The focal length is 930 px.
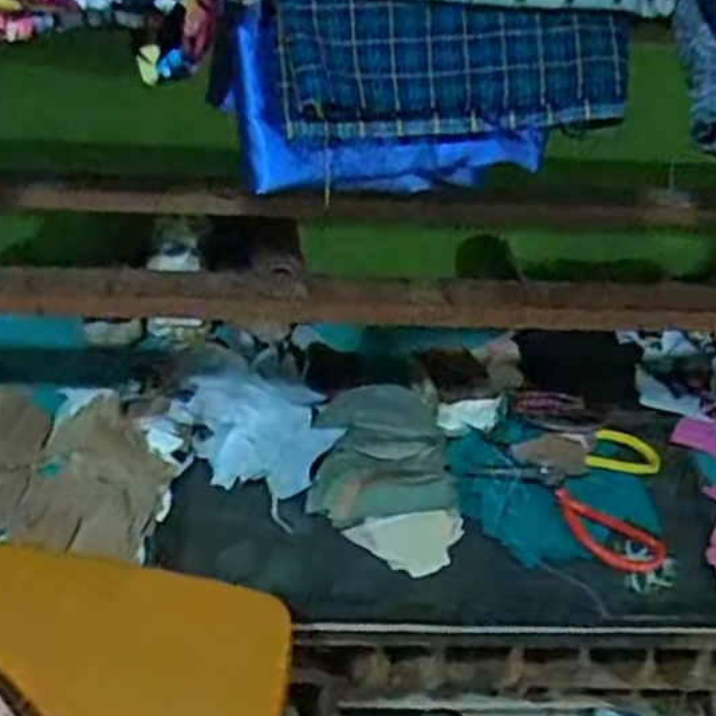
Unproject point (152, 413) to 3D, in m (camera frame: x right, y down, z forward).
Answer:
(-0.206, 0.056, 0.927)

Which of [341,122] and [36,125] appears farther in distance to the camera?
[36,125]

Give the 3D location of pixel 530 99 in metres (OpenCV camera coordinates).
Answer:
(0.103, -0.155, 0.560)

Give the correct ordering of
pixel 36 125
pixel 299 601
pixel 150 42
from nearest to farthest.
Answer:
1. pixel 150 42
2. pixel 299 601
3. pixel 36 125

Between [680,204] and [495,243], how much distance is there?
0.301m

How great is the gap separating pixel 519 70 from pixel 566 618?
48.8 cm

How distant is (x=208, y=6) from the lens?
1.677ft

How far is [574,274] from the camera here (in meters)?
1.100

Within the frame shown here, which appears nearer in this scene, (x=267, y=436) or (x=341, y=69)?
(x=341, y=69)

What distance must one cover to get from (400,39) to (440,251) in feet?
1.724

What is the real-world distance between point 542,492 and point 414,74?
464 mm

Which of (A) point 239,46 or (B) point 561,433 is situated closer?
(A) point 239,46

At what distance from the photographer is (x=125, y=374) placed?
1.010 metres

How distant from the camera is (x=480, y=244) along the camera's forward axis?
108.1 centimetres

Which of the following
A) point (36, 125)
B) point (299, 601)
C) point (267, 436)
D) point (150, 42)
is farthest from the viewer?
point (36, 125)

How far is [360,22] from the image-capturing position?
542 millimetres

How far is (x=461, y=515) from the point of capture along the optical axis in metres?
0.861

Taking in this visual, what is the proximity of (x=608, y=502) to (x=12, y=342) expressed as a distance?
0.662 m

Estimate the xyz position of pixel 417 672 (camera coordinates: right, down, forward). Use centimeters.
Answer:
(6.6, 35.1, 102.7)

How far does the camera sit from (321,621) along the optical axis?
80.7cm

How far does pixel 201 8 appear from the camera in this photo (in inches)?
19.98

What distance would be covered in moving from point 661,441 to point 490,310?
13.48 inches

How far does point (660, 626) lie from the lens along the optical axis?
81.9 cm
